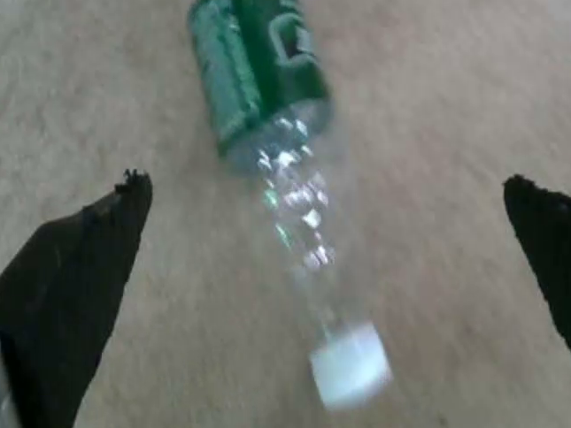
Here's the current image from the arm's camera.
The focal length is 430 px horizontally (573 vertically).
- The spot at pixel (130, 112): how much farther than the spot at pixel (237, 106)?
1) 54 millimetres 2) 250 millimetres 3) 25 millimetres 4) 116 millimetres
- 1) 54 millimetres
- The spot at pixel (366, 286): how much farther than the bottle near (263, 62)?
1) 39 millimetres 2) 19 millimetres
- 1) 39 millimetres
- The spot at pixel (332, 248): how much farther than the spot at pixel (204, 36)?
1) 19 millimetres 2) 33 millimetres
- 2) 33 millimetres
